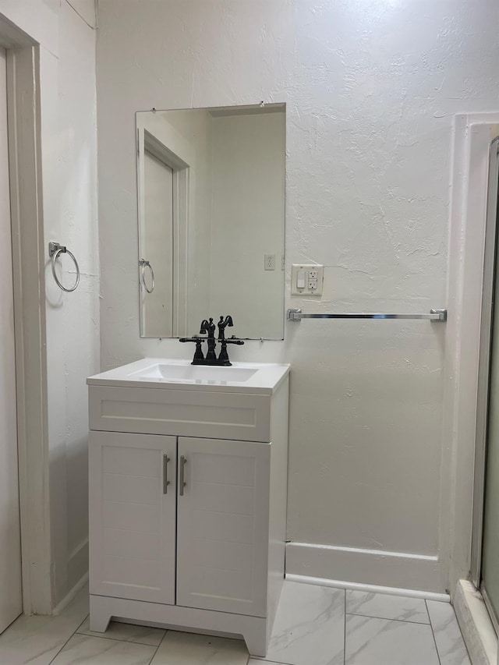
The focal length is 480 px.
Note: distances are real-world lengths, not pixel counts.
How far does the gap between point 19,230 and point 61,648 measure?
50.5 inches

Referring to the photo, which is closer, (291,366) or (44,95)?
(44,95)

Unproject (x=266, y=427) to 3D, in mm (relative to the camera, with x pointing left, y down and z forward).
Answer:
(-48, 272, 1367)

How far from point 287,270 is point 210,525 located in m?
0.91

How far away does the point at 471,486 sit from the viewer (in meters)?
1.65

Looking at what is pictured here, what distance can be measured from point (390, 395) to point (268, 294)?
1.89 feet

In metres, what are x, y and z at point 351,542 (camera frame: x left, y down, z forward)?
(-0.38, 0.78, 1.77)

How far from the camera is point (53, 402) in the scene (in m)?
1.58

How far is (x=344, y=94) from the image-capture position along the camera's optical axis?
1674mm

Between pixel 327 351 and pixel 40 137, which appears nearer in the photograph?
pixel 40 137

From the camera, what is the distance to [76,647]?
144cm

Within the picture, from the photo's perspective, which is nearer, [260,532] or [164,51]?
[260,532]

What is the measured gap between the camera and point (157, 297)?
1864 millimetres

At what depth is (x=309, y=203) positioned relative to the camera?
5.65 feet

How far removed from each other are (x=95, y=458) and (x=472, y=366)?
1.27m

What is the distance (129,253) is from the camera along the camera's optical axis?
6.08 ft

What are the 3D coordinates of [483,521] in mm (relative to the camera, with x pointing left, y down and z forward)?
(-782, 632, 1599)

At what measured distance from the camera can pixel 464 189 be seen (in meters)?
1.61

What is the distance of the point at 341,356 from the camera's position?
5.73ft

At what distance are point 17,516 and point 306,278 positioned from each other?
4.16 feet

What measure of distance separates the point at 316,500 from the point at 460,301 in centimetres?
89
